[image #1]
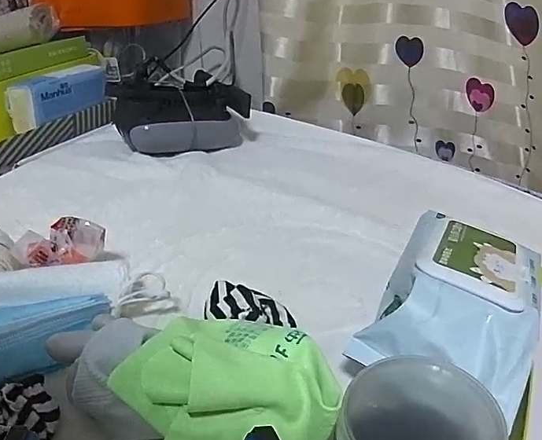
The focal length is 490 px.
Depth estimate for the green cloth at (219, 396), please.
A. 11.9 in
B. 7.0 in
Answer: B
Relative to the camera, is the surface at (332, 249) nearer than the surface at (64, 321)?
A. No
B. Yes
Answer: A
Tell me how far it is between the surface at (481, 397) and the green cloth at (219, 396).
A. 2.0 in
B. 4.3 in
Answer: B
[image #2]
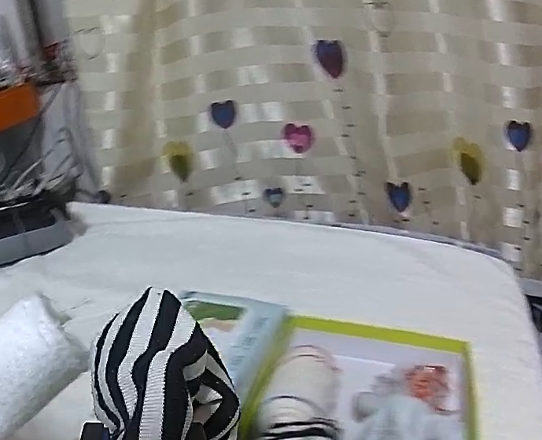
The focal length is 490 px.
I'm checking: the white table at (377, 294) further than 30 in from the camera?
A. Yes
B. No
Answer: B
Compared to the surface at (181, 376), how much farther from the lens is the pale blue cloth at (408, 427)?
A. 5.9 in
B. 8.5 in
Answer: A
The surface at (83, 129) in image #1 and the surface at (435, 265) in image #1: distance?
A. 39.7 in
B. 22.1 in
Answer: B
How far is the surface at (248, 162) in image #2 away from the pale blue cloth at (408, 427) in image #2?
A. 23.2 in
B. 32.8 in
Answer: A
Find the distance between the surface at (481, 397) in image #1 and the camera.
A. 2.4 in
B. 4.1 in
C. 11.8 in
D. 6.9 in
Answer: D
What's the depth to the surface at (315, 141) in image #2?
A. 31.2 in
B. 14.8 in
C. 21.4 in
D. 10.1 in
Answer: A
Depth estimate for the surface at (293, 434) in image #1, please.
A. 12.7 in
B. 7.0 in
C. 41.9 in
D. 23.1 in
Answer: B
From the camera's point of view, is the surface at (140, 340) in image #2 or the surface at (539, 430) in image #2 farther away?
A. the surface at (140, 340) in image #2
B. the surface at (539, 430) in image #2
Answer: B
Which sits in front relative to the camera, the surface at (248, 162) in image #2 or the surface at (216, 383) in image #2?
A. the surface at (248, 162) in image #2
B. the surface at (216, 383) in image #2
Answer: B
